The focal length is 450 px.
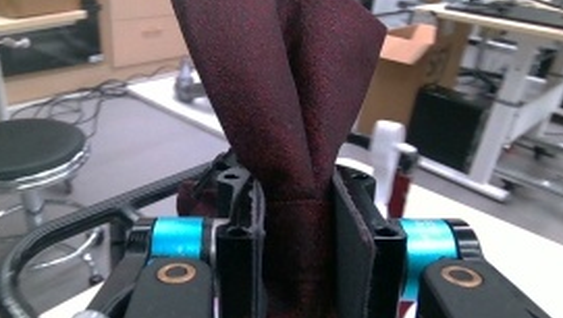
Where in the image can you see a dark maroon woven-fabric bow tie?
[289, 67]

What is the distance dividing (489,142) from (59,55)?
2.213 metres

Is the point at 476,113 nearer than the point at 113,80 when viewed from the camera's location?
Yes

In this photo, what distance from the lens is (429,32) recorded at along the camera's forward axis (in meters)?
2.354

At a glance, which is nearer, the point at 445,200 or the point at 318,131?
the point at 318,131

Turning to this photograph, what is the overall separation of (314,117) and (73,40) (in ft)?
8.955

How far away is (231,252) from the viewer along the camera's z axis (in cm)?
7.4

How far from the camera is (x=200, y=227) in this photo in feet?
0.271

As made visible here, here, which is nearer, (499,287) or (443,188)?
(499,287)

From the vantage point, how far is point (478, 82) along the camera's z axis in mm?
3321

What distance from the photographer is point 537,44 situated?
1.766m

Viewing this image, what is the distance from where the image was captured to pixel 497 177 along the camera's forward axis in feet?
6.924

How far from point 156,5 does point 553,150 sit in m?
2.365

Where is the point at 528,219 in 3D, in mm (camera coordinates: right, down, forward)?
(972, 241, 1836)

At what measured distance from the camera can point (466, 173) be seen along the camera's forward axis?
2.073 meters

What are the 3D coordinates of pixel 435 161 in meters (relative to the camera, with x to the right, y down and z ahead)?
(0.713, 0.013, 2.164)

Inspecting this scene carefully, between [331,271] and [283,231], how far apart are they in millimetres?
13

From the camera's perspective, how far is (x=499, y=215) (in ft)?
6.044
